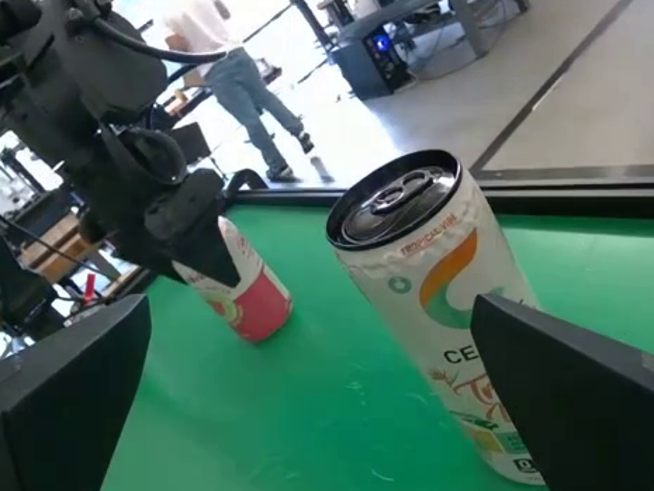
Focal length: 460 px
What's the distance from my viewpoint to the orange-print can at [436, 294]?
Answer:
Roughly 6.7 in.
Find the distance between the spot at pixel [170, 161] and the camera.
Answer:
Roughly 13.9 in.
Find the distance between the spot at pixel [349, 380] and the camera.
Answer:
Roughly 13.8 in.
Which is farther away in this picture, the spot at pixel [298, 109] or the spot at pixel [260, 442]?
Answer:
The spot at pixel [298, 109].
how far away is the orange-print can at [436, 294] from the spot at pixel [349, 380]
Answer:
Roughly 8.0 in.
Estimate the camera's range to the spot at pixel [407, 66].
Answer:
Roughly 129.8 in.
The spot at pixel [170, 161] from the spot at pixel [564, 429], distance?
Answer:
Roughly 13.1 in.
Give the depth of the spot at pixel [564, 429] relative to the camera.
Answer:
Roughly 3.3 in.
